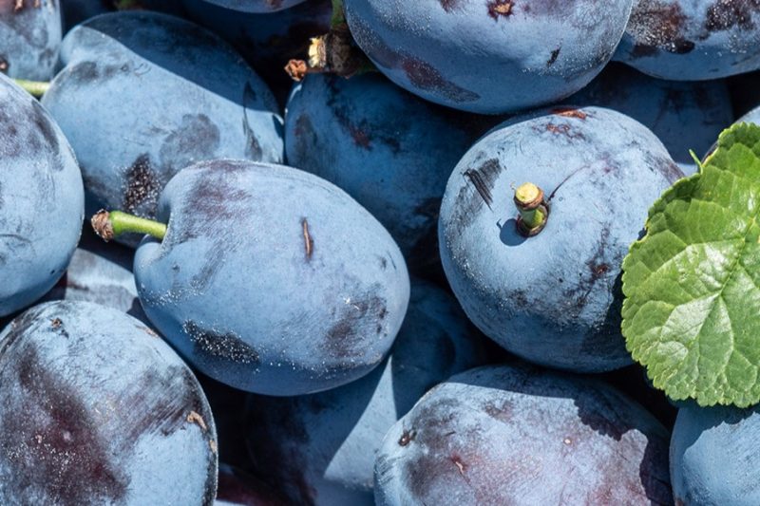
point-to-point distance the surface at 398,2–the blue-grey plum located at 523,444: 7.4 centimetres
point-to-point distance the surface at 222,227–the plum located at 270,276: 1.1 centimetres
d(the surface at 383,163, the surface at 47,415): 7.1 centimetres
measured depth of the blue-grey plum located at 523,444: 24.4 centimetres
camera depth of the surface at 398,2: 23.5 centimetres
